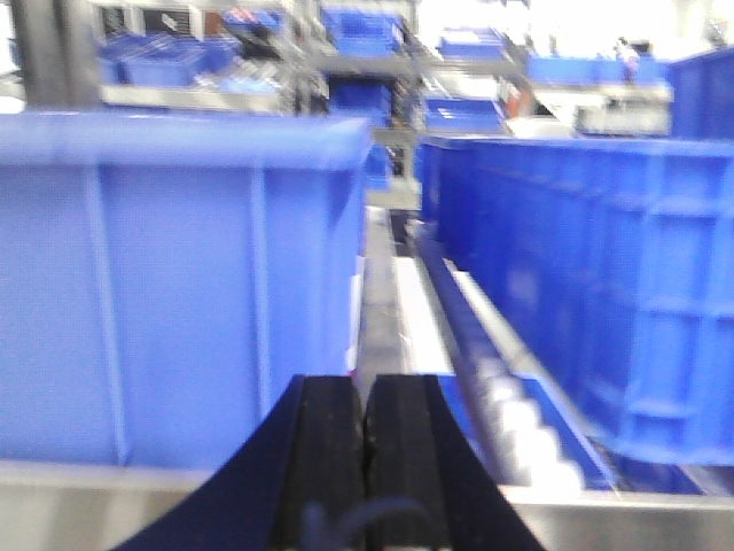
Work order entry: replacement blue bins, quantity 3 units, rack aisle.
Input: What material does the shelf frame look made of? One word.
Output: Metal
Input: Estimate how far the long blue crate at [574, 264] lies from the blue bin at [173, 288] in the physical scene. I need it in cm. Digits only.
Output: 22.8
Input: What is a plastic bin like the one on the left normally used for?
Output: It is used for storing and carrying items.
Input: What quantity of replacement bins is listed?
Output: 3 units
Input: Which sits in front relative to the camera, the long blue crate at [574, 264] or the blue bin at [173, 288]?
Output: blue bin
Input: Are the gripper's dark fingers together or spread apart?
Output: Close together
